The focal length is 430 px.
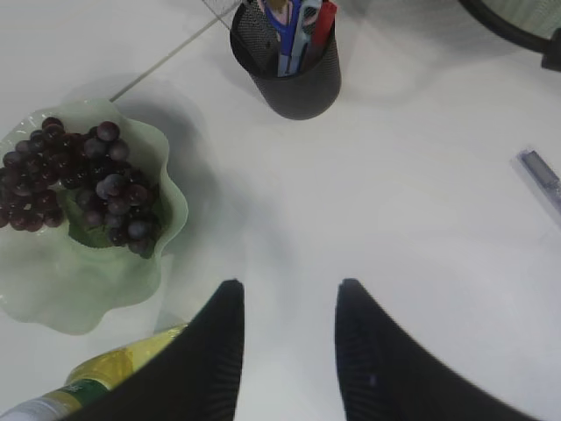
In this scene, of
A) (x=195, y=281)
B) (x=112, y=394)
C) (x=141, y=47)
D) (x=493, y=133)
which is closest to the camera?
(x=112, y=394)

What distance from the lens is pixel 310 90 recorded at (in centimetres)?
36.5

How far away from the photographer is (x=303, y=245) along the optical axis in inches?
16.22

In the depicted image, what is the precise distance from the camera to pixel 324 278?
403 millimetres

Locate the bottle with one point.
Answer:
(106, 386)

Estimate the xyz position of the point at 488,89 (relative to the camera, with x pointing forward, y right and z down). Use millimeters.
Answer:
(401, 191, -98)

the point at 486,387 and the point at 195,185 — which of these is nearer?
the point at 486,387

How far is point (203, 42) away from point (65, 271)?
0.281 meters

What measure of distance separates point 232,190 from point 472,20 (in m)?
0.282

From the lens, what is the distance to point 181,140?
45.5 cm

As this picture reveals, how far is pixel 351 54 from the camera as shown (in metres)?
0.433

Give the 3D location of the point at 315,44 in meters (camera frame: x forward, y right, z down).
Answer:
(0.337, 0.026, -0.118)

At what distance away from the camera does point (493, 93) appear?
0.399m

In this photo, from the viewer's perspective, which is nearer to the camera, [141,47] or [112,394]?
[112,394]

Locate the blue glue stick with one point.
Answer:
(543, 178)

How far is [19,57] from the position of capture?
512 mm

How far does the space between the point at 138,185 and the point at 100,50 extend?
211mm

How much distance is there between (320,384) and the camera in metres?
0.390

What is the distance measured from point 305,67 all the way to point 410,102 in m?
0.133
